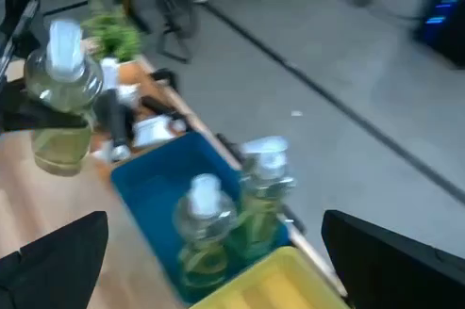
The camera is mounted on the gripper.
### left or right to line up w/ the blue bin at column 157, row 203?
Pretty sure it's left.

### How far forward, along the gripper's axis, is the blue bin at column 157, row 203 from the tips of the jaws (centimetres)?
39.7cm more.

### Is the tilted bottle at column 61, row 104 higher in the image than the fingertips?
Yes.

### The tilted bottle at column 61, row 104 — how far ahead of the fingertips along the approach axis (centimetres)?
16.5cm ahead.

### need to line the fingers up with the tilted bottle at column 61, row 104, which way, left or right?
Pretty sure it's left.

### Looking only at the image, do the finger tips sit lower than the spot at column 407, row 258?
No.

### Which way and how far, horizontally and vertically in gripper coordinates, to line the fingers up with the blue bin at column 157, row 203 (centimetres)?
Move 7.3cm to the left and 19.5cm down.

